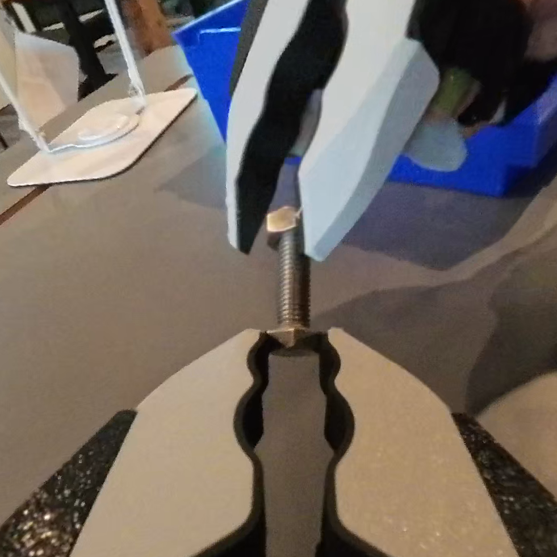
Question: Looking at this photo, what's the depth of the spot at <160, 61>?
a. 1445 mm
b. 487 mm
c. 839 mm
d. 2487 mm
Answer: c. 839 mm

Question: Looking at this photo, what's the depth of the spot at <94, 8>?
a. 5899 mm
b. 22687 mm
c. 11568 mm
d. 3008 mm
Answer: d. 3008 mm

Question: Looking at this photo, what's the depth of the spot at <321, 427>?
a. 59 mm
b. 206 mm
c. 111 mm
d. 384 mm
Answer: b. 206 mm

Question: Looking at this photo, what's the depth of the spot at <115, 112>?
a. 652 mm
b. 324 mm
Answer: a. 652 mm

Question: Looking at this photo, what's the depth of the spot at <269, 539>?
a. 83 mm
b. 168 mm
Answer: b. 168 mm

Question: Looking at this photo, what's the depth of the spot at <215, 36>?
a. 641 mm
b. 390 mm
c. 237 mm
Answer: b. 390 mm

